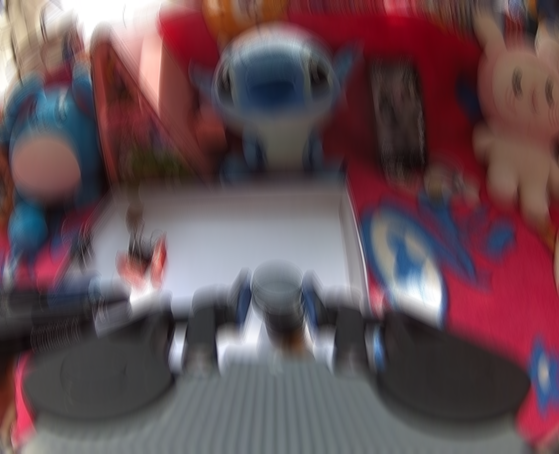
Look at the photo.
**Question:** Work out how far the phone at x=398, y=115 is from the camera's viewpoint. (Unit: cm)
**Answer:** 30.8 centimetres

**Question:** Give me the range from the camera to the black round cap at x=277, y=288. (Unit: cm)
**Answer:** 13.9 centimetres

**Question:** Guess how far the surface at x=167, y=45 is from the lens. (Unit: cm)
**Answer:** 28.4 centimetres

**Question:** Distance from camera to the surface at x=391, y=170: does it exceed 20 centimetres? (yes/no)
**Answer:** yes

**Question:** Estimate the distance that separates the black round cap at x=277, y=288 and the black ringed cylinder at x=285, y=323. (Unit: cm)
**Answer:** 2.8 centimetres

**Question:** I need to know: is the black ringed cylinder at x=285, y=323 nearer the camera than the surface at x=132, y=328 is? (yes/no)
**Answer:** no

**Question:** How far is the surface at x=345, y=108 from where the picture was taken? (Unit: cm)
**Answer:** 32.8 centimetres

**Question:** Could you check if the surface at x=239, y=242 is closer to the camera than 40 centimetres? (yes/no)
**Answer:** yes

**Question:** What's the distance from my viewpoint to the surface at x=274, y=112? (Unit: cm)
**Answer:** 24.7 centimetres

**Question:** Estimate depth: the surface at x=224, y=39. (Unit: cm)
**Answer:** 29.4 centimetres

